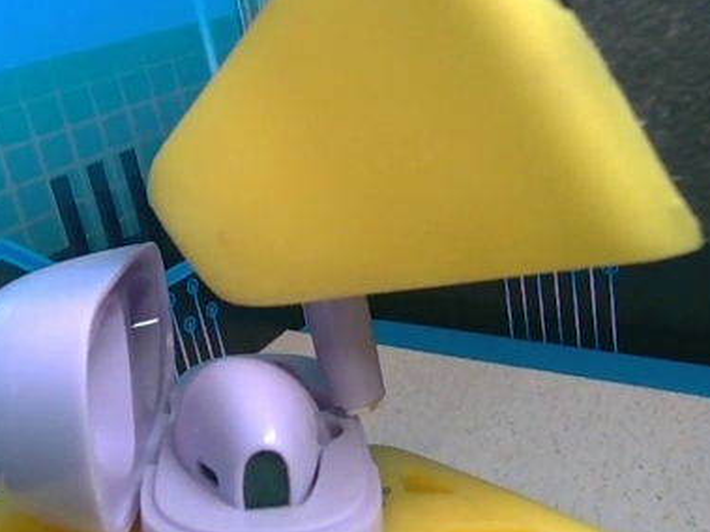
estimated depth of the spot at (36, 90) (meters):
0.63
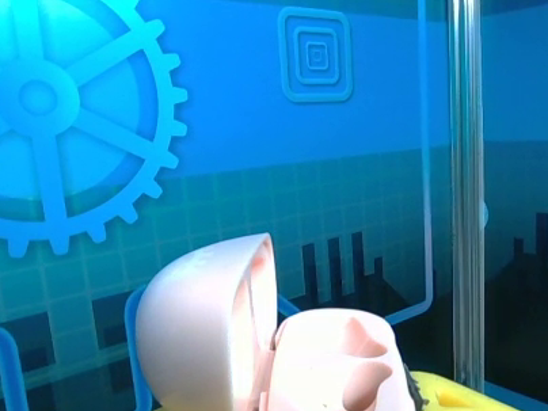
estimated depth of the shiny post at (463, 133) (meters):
0.81
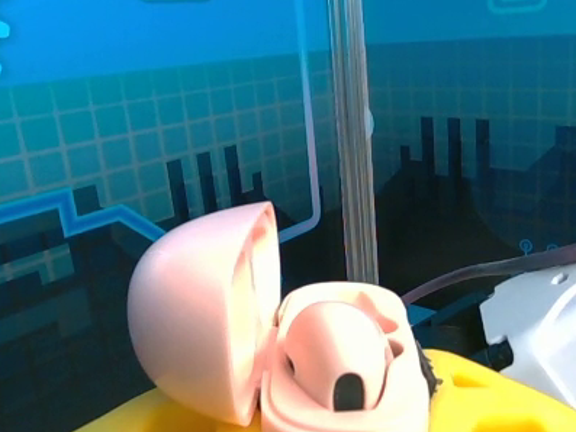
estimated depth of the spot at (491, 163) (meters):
0.75
